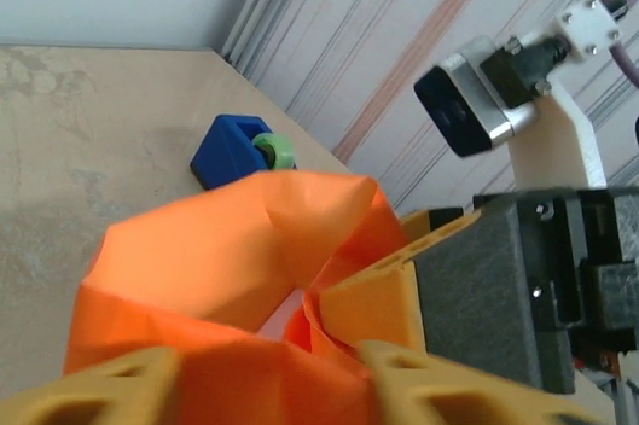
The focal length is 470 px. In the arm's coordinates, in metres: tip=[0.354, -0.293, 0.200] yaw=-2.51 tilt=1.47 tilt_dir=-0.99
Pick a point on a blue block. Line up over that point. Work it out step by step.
Blue block: pixel (227, 157)
Going straight down, the gripper lands: below the picture
Error right in the picture ≈ 0.032 m
Error up in the picture ≈ 0.318 m
Picture right, in the arm's axes = (cos(yaw), sin(yaw)) = (cos(-2.51), sin(-2.51)) = (-0.807, -0.590)
Picture up, in the arm's axes = (-sin(yaw), cos(yaw)) = (0.590, -0.807)
Move = error right * picture right + error up * picture up = 0.032 * (-0.807, -0.590) + 0.318 * (0.590, -0.807) = (0.162, -0.276) m
New position = tip + move = (0.354, -0.293) + (0.162, -0.276) = (0.516, -0.569) m
Distance to move = sqrt(0.162^2 + (-0.276)^2) = 0.320 m
Lined up before moving (within 0.02 m)? 0.320 >= 0.02, so no
